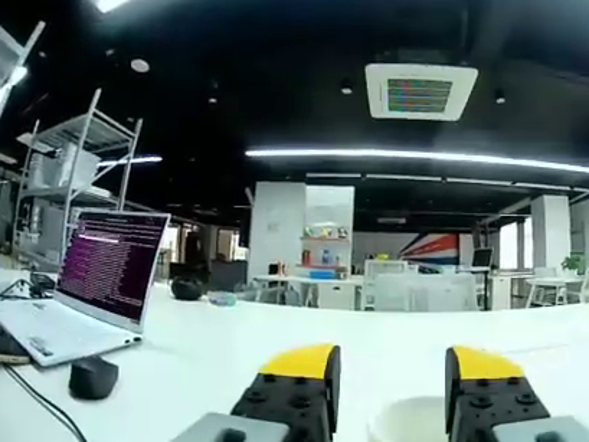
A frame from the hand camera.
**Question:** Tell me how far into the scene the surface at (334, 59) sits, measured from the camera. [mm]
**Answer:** 2458 millimetres

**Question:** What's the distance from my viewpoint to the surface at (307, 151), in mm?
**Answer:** 4311 millimetres

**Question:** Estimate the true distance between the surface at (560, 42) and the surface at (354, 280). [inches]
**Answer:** 127.9 inches

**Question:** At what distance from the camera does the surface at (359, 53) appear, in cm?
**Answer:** 233.0 centimetres

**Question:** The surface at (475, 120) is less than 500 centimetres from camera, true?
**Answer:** Yes

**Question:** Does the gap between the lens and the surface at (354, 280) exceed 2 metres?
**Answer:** Yes

